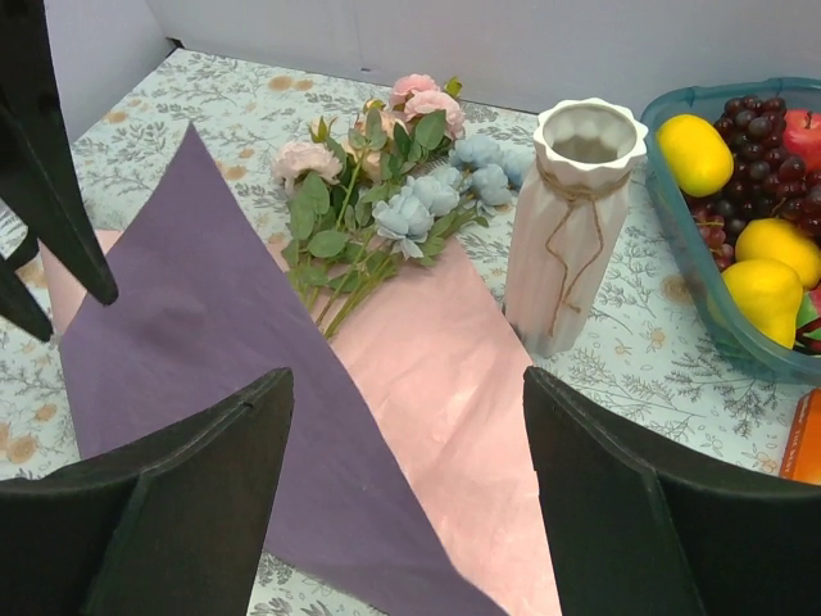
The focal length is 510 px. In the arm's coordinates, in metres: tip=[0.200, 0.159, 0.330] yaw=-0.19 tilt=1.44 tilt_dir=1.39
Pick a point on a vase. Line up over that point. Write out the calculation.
Vase: pixel (588, 141)
Where the gripper would land: (444, 544)
Error right in the image: about 0.115 m
Error up in the image: about 0.227 m
Image right, in the arm's axes = (cos(yaw), sin(yaw)) = (cos(-0.19), sin(-0.19)) = (0.982, -0.189)
Image up, in the arm's axes = (-sin(yaw), cos(yaw)) = (0.189, 0.982)
Move = error right * image right + error up * image up = 0.115 * (0.982, -0.189) + 0.227 * (0.189, 0.982) = (0.156, 0.201) m
Target = tip + move = (0.200, 0.159) + (0.156, 0.201) = (0.356, 0.360) m
Length of the move = sqrt(0.156^2 + 0.201^2) = 0.254 m
Lined up before moving (within 0.02 m)? 0.254 >= 0.02, so no
